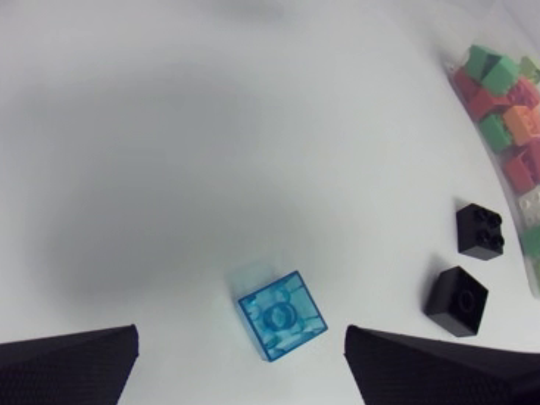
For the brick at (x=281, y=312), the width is 32mm.
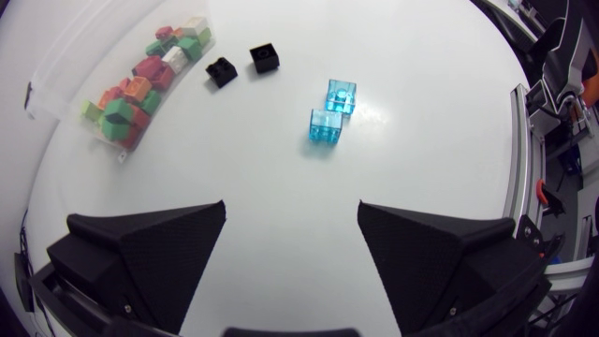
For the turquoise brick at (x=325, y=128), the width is 30mm.
